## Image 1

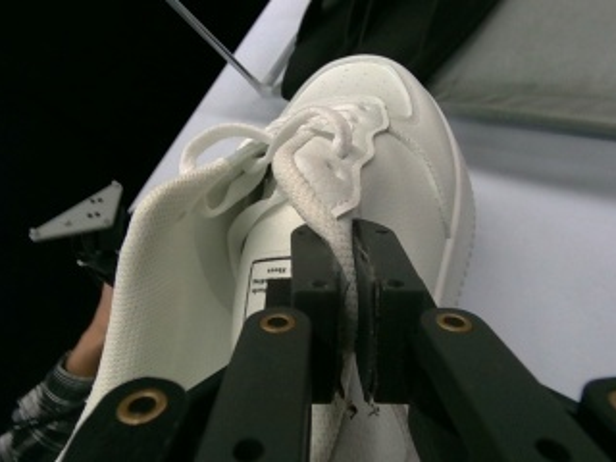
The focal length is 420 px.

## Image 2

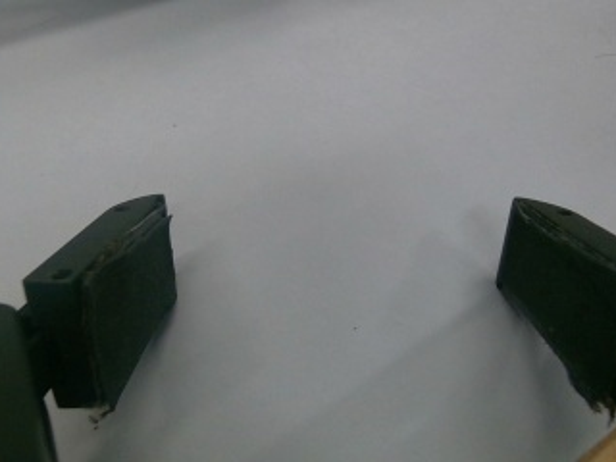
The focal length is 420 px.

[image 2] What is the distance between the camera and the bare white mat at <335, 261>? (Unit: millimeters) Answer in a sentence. The camera is 108 mm from the bare white mat at <335, 261>.
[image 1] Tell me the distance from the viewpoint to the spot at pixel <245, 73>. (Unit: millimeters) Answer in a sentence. I'd say 516 mm.
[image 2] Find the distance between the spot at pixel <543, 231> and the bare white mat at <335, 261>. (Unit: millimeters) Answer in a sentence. I'd say 49 mm.
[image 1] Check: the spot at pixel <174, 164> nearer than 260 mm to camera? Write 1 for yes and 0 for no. 0
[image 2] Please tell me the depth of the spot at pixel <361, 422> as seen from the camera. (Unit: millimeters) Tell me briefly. About 87 mm.
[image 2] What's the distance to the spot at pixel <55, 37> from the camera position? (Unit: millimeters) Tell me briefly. Estimated at 161 mm.
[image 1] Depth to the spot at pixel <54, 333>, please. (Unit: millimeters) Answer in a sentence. I'd say 1277 mm.
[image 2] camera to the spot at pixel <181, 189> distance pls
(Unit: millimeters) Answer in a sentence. It's about 120 mm away.
